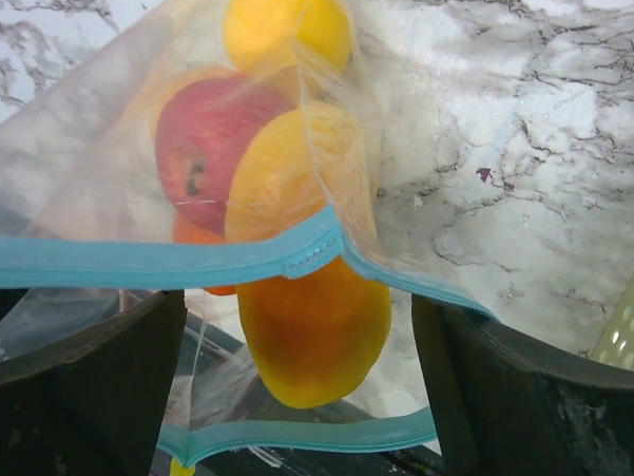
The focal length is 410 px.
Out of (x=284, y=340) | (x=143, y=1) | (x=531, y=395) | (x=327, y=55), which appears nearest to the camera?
(x=531, y=395)

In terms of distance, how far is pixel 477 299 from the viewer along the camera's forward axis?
283 millimetres

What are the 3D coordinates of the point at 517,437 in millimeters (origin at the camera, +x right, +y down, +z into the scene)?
(36, 36, 73)

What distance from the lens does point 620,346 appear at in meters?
0.218

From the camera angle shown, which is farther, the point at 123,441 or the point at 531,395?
the point at 123,441

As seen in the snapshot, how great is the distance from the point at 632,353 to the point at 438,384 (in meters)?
0.148

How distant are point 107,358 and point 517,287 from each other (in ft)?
0.834

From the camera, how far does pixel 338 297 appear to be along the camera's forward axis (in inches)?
6.71

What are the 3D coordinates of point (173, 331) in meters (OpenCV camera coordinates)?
(-0.047, 0.031, 0.135)

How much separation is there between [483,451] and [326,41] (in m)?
0.213

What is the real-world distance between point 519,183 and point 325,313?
0.166m

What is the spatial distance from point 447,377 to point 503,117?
7.82 inches

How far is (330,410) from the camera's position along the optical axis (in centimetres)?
34.8

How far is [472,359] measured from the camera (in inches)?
3.68

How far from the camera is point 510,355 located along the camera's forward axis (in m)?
0.082

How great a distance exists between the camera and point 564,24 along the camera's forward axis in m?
0.233

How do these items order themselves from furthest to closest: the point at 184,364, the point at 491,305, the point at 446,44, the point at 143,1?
the point at 184,364 → the point at 143,1 → the point at 491,305 → the point at 446,44

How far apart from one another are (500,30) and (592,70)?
0.056 m

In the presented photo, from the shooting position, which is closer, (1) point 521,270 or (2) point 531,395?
(2) point 531,395

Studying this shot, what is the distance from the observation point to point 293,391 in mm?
173

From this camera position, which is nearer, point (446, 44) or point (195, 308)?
point (446, 44)

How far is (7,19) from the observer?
0.392 m

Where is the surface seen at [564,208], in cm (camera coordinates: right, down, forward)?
(15.2, -1.8, 25.2)
